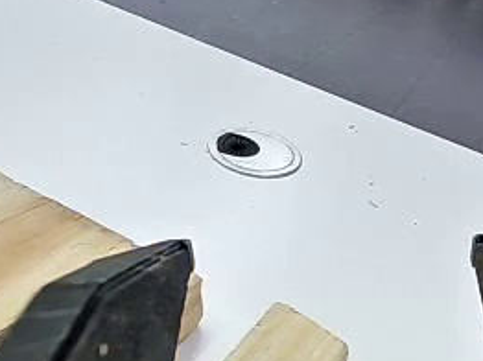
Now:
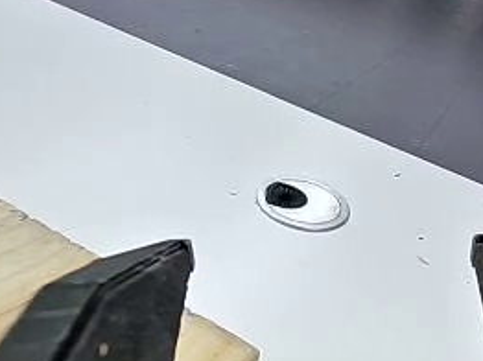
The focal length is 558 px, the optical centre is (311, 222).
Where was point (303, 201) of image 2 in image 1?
[255, 150]
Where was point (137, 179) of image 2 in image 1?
[88, 130]
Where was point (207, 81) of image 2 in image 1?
[162, 38]
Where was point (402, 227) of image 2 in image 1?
[354, 173]
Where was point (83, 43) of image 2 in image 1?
[34, 0]
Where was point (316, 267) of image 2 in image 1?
[267, 210]
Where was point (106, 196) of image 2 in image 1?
[56, 145]
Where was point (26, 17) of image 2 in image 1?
out of view
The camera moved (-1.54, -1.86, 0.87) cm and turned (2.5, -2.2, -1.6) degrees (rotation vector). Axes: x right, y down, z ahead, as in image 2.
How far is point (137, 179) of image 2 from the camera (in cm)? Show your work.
In image 1: (88, 130)
Lens distortion: small
Without the rotation = (88, 130) rotated by (-2.5, 2.2, 1.6) degrees = (116, 150)
Shift in y = 150 − 179 = -29 px
Pixels from centre = 150 − 222 = -72 px
Depth = (focal length × move down − pixels from centre × move ahead) ÷ shift = (558 × (-1.86) − (-72) × 0.87) ÷ (-29) = (-1037.88 − (-62.64)) ÷ (-29) = -975.24 ÷ (-29) = 33.6 cm
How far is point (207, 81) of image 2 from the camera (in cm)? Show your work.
In image 1: (162, 38)
Lens distortion: small
Without the rotation = (162, 38) rotated by (-2.5, 2.2, 1.6) degrees = (191, 62)
Shift in y = 62 − 81 = -19 px
Pixels from centre = 62 − 222 = -160 px
Depth = (focal length × move down − pixels from centre × move ahead) ÷ shift = (558 × (-1.86) − (-160) × 0.87) ÷ (-19) = (-1037.88 − (-139.2)) ÷ (-19) = -898.68 ÷ (-19) = 47.3 cm
